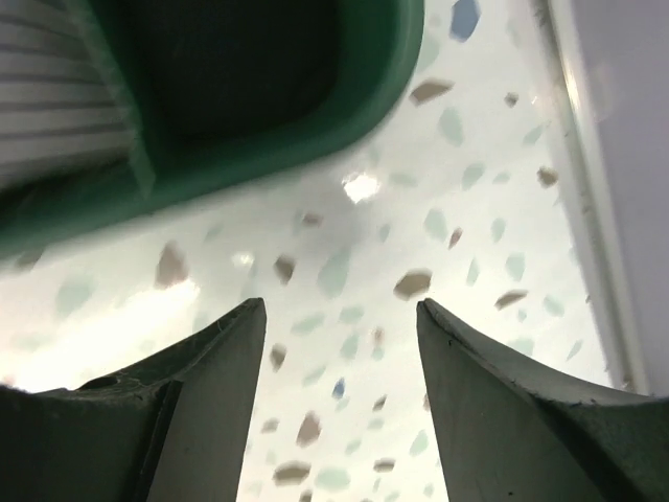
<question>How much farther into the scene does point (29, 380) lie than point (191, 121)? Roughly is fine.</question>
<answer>~4cm</answer>
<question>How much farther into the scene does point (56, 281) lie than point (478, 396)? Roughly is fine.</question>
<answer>~8cm</answer>
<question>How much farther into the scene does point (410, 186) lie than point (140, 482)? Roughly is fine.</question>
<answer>~12cm</answer>
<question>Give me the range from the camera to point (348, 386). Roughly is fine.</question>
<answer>~22cm</answer>
